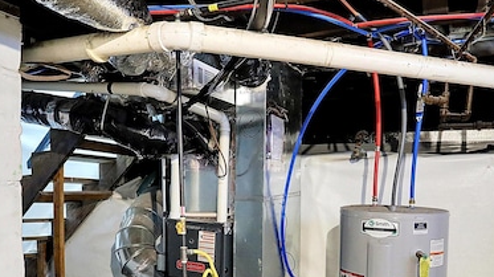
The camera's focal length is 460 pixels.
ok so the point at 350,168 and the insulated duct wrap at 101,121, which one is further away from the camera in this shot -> The point at 350,168
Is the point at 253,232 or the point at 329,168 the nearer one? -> The point at 253,232
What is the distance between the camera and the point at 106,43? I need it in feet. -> 5 feet
